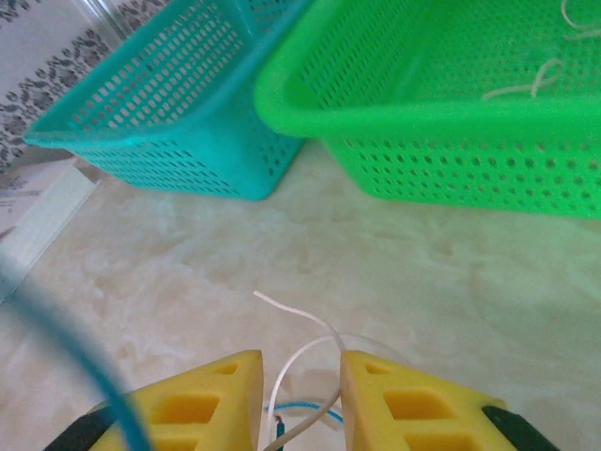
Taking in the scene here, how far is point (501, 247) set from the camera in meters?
0.199

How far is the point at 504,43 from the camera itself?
0.979 feet

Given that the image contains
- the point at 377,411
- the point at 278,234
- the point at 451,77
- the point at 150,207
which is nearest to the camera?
the point at 377,411

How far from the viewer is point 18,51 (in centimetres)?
55.2

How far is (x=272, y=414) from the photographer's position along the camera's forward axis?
190 mm

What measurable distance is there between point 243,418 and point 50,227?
43.7 centimetres

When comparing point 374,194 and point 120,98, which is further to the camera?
point 120,98

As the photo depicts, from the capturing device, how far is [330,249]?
9.69 inches

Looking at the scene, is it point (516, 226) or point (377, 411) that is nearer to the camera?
point (377, 411)

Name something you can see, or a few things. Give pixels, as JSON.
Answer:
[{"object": "pale blue cable", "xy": [298, 404]}, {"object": "white cable", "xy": [298, 311]}]

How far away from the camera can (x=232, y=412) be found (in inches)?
2.44

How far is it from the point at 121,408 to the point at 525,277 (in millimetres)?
188

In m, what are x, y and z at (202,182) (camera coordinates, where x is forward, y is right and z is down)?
(0.298, -0.079, -0.038)

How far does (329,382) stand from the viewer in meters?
0.191

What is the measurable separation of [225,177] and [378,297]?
140mm

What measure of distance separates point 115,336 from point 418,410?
0.265 m

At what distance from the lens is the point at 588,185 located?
15.7 centimetres

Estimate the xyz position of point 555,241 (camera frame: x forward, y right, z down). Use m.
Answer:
(0.189, 0.132, 0.006)
